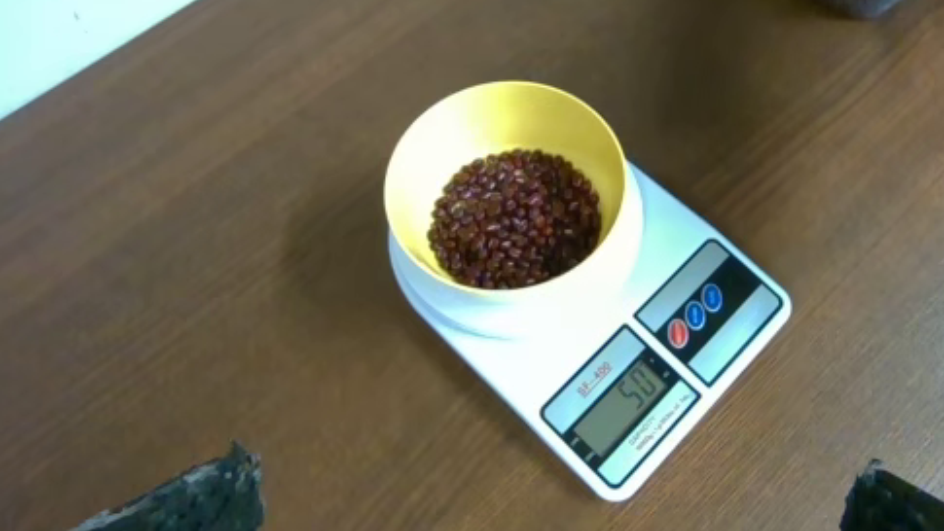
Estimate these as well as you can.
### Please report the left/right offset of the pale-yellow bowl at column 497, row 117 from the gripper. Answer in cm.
3 centimeters to the left

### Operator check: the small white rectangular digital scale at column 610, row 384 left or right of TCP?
Right

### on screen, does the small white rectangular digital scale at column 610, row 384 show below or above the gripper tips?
Above

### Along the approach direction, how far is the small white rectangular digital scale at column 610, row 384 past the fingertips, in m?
0.20 meters

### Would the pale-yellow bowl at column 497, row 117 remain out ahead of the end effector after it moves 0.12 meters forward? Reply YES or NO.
YES

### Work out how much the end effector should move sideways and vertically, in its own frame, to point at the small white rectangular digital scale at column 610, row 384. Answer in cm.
3 centimeters to the right, 13 centimeters down

